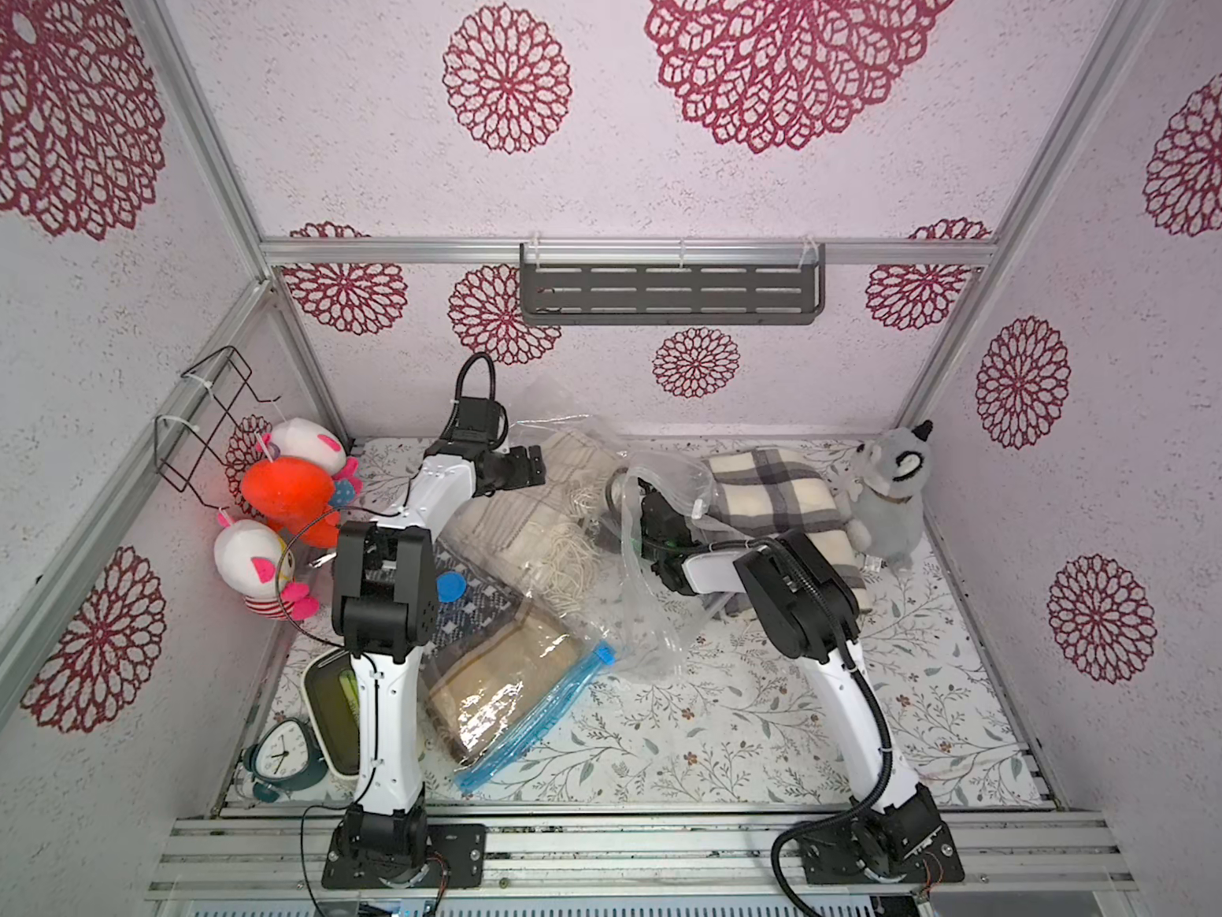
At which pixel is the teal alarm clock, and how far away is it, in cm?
(290, 756), 79.6 cm
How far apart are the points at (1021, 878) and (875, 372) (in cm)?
84.0
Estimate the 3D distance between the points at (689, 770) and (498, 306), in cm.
81.3
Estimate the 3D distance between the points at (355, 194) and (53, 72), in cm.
34.5
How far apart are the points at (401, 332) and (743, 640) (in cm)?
81.2
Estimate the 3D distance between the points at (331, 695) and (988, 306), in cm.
122.3
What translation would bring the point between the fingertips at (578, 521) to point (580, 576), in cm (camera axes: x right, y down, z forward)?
0.6, 8.9, -7.0
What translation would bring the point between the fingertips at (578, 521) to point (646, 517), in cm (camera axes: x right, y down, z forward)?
11.0, -1.3, -15.8
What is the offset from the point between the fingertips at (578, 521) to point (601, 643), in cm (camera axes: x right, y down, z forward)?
4.2, 17.9, -16.5
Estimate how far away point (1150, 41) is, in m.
0.71
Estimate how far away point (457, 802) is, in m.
0.81
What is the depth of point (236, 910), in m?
0.72
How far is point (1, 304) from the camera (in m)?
0.55
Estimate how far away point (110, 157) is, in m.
0.67
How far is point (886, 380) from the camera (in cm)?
117.0
